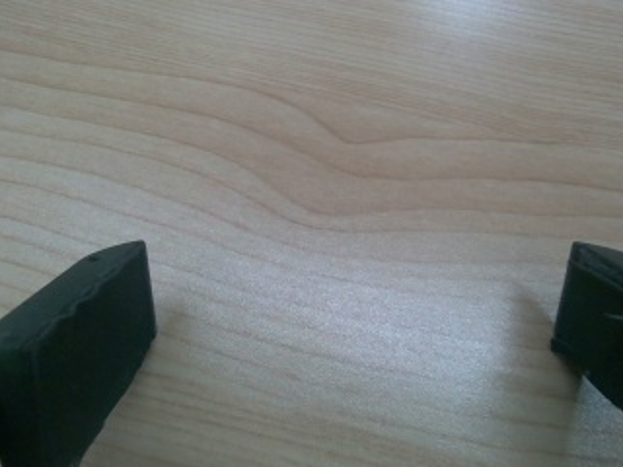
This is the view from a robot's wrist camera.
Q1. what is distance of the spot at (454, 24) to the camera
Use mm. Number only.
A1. 143

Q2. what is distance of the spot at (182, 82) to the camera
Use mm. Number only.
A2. 133

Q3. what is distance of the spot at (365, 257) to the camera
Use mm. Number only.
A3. 105

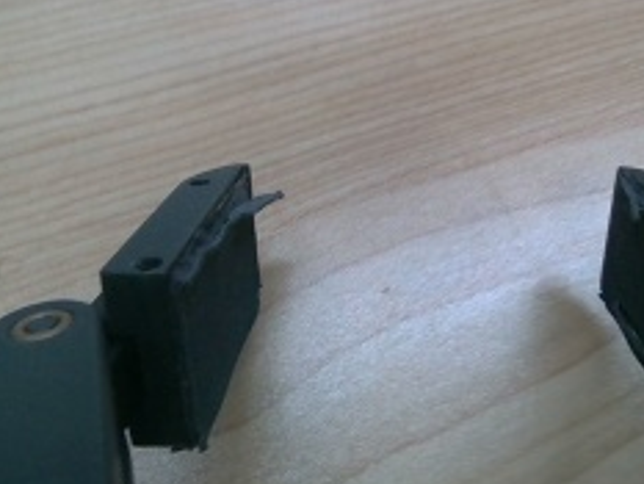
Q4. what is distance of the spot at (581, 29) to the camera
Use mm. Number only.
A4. 135

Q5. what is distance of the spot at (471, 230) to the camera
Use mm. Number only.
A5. 113

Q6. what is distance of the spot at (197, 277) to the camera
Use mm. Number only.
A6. 73

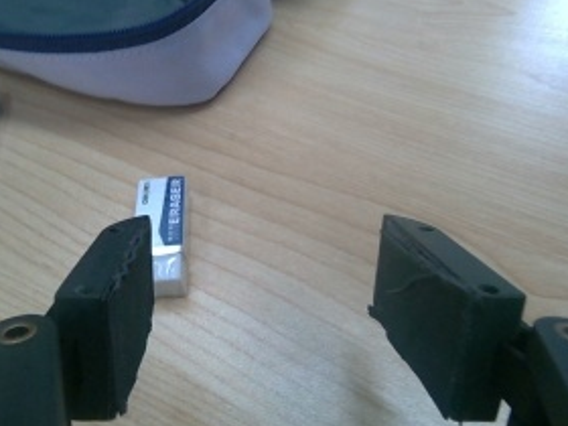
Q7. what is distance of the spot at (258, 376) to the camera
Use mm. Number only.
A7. 124

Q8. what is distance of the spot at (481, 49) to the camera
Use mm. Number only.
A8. 220

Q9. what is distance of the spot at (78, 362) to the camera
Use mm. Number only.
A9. 65

